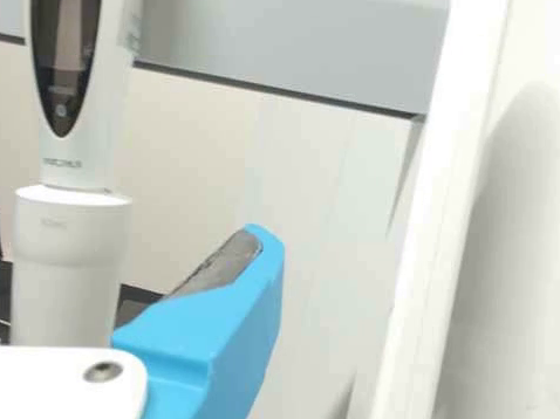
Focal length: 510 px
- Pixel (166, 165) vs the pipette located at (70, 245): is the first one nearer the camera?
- No
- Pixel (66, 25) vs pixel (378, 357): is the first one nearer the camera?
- Yes
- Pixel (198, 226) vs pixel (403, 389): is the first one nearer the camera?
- No
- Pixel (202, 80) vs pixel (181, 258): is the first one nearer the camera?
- Yes
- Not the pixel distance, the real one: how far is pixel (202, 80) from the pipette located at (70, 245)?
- 0.078 m
